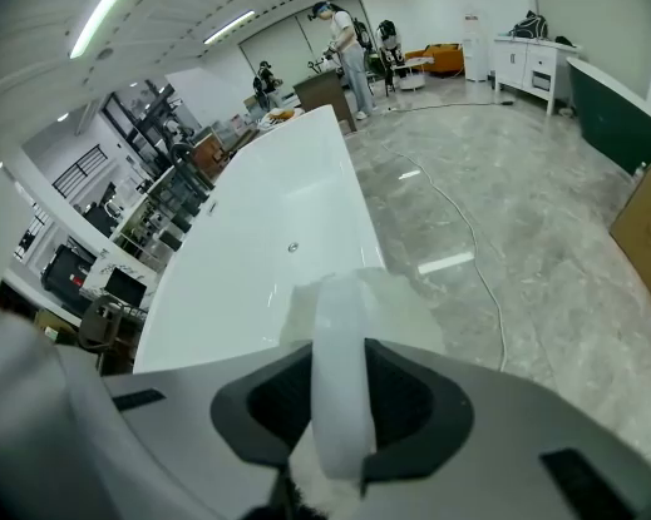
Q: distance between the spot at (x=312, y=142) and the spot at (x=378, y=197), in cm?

They're about 58 centimeters apart.

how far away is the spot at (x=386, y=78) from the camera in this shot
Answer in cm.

The spot at (x=386, y=78) sits about 230 centimeters away.

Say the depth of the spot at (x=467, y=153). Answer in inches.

Estimated at 41 inches.

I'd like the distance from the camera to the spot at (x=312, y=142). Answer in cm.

Approximately 114 centimeters.

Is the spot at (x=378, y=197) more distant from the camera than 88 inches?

No

